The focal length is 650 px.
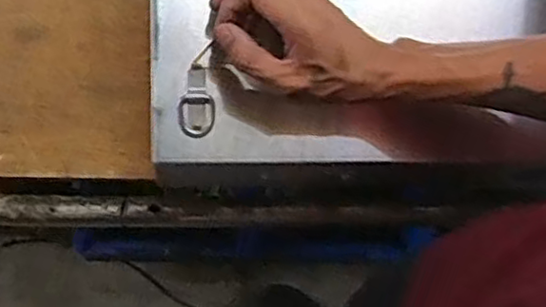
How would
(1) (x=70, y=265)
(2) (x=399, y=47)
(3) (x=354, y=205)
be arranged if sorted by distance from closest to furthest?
(2) (x=399, y=47)
(3) (x=354, y=205)
(1) (x=70, y=265)

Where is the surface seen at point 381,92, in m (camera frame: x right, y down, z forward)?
(0.080, -0.046, 0.498)

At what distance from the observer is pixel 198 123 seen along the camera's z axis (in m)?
0.539

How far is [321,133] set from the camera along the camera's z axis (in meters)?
0.563

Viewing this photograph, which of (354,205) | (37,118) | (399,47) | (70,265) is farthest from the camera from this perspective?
(70,265)

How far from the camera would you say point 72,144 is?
63.8 cm

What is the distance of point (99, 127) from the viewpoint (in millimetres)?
646

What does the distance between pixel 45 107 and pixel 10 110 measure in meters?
0.035

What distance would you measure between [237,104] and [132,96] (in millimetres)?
157

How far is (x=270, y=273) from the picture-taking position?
137.3 centimetres

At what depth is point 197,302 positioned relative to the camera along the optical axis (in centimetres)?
138.2

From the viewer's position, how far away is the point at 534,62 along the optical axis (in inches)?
18.28

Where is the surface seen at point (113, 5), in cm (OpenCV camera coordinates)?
(-17.0, -15.9, 67.6)

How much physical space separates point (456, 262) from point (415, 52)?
17.1 cm

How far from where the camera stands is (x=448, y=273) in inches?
21.39

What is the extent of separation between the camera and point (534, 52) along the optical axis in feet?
1.535

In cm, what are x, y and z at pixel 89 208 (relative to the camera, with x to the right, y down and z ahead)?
(-18.6, 5.6, 65.4)

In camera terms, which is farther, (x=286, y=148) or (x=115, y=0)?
(x=115, y=0)

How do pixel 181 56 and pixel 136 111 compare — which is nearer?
pixel 181 56

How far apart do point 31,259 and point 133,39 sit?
84.6 centimetres

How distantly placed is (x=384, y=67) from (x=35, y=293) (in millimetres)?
1087

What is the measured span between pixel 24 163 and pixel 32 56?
11.5cm

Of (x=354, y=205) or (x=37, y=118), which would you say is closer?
(x=37, y=118)
